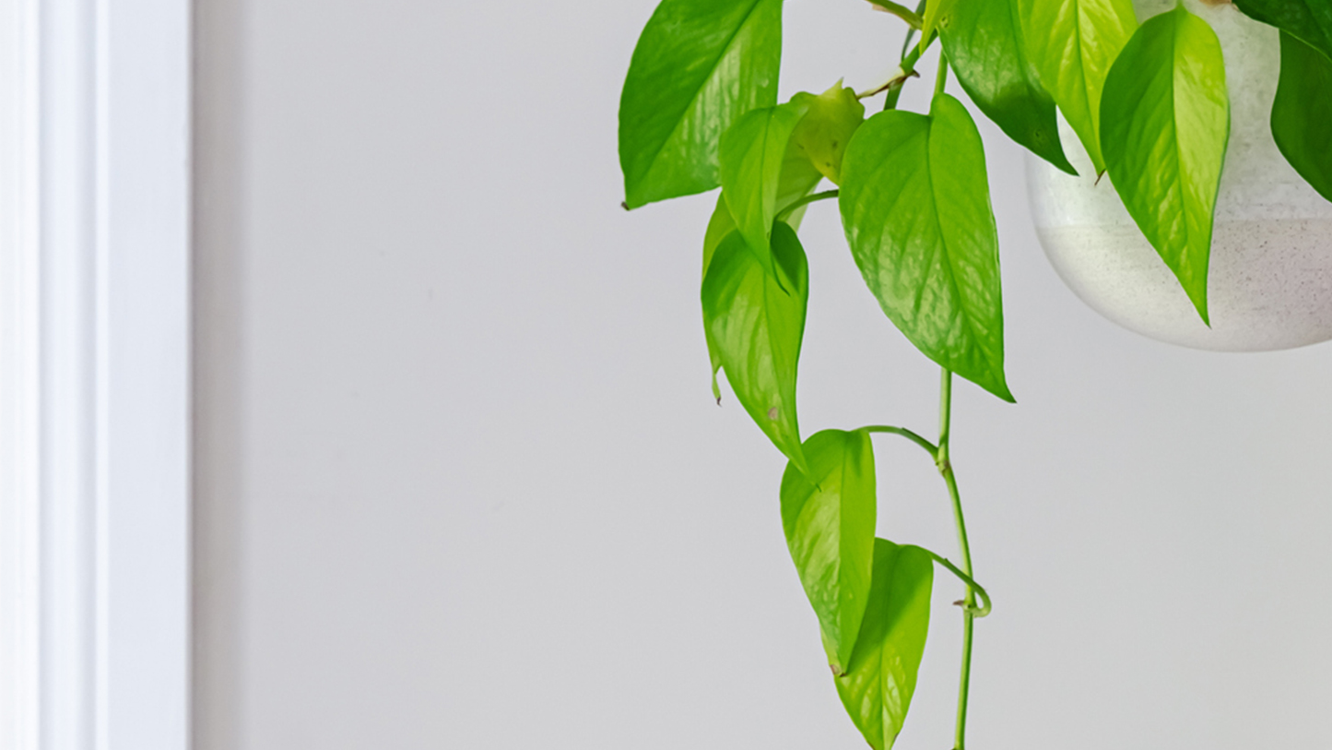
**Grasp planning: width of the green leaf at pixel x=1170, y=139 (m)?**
Roughly 0.041 metres.

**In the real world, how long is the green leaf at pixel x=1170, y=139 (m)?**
Roughly 0.102 metres.

